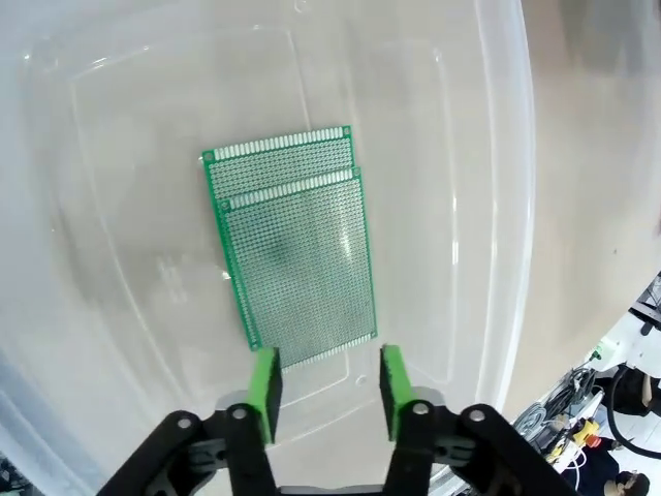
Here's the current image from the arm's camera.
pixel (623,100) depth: 32.0 cm
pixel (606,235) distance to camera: 38.6 cm
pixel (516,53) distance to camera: 22.9 cm
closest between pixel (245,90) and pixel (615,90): pixel (245,90)
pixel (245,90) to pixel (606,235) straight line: 45.5 cm
